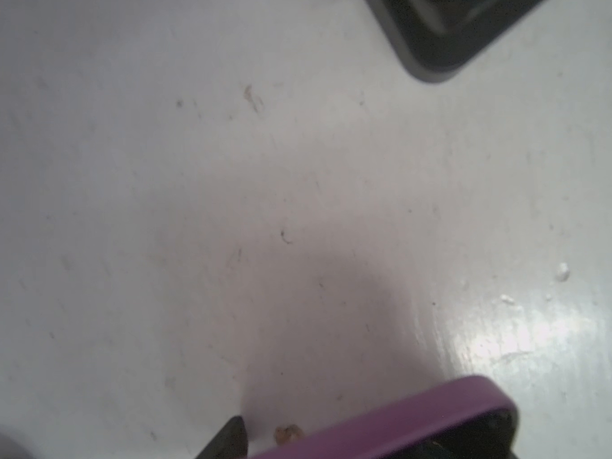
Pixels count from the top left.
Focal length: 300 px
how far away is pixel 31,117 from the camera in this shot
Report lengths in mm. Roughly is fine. 92
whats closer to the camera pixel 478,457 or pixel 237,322 pixel 478,457
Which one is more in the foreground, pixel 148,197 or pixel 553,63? pixel 553,63
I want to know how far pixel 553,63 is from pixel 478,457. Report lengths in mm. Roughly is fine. 94
